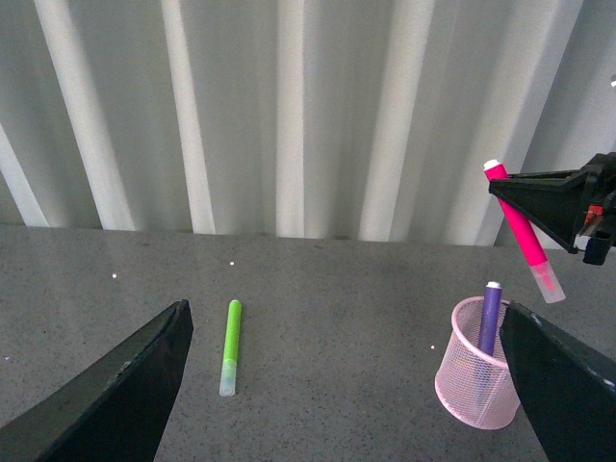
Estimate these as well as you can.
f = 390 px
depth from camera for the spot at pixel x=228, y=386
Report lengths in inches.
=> 15.7 inches.
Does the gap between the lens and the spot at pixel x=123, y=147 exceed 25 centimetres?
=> Yes.
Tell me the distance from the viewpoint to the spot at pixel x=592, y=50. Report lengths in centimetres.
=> 52.2 centimetres.
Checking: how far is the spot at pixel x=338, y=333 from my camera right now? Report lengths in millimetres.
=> 478 millimetres.
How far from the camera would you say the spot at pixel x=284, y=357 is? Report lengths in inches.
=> 17.4 inches.
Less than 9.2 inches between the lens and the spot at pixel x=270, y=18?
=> No.
